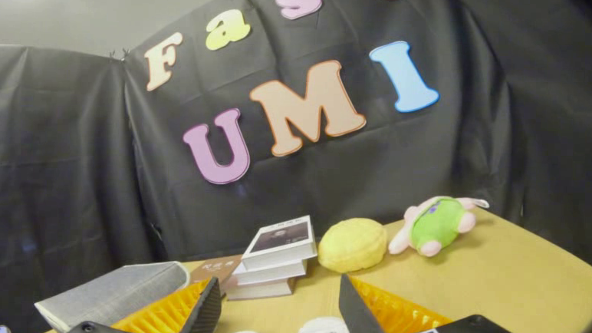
Q: Which is farther away in this picture, the spot at pixel (x=399, y=285) or the spot at pixel (x=305, y=221)?
A: spot at pixel (x=305, y=221)
Q: Looking at this photo, what's the depth of the spot at pixel (x=431, y=249) in millimeters? Leave out the unit.
A: 426
Q: What's the camera's distance to the spot at pixel (x=481, y=223) in millimeters? Leave out the unit.
A: 532
